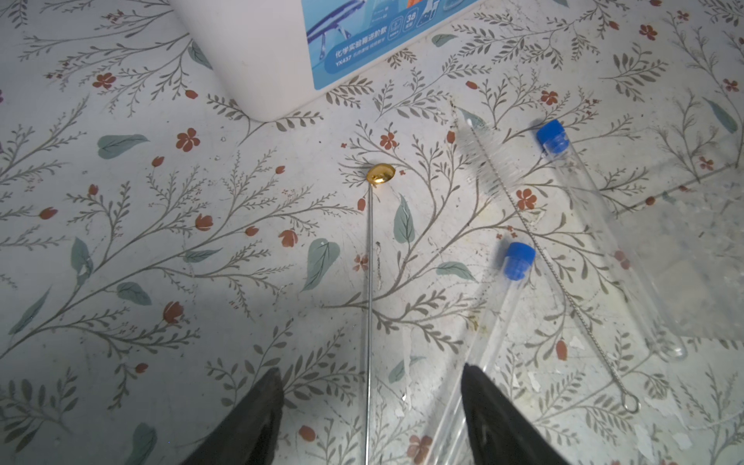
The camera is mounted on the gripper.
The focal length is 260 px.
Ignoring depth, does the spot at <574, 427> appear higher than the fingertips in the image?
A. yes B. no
B
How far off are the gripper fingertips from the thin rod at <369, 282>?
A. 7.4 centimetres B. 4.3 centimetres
A
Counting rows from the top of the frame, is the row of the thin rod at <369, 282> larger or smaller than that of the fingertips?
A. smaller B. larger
A
